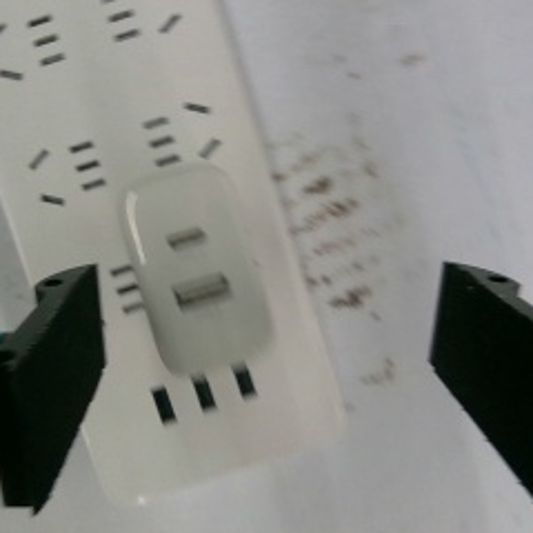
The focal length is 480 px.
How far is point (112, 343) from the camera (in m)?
0.159
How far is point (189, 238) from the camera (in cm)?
15.8
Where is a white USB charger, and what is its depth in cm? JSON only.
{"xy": [194, 269], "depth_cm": 15.8}
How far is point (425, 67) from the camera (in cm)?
18.6
